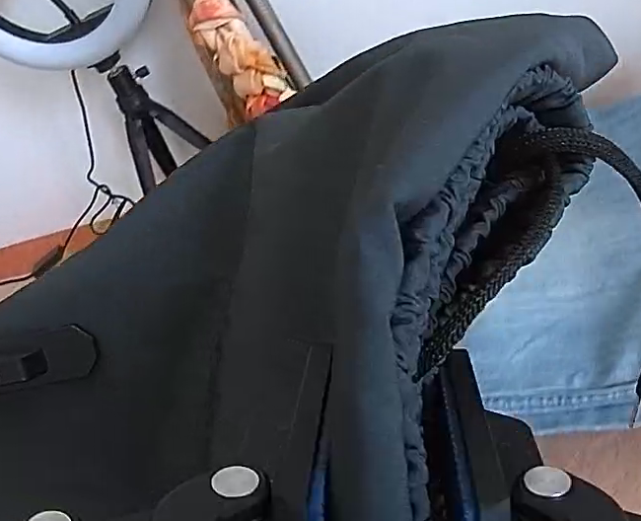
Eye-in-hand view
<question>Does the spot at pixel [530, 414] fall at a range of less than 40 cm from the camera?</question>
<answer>yep</answer>
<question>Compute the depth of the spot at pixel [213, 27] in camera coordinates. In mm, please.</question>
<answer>425 mm</answer>
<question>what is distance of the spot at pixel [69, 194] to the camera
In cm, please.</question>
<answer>77.4 cm</answer>
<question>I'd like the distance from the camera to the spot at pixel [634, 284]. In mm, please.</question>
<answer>334 mm</answer>
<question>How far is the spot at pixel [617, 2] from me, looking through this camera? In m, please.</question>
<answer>0.417 m</answer>
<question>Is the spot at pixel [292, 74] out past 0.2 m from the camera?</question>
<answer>yep</answer>
